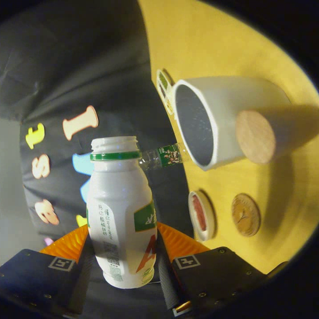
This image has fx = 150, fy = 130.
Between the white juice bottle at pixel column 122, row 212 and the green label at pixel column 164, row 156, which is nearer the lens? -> The white juice bottle.
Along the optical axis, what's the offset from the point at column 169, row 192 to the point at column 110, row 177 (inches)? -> -25.2 inches.
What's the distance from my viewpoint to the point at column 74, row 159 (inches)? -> 33.1 inches.
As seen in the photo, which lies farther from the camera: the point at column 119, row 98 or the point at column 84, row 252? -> The point at column 119, row 98.
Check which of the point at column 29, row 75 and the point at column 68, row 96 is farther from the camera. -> The point at column 68, row 96.
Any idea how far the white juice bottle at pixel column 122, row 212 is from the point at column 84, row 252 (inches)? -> 1.8 inches.
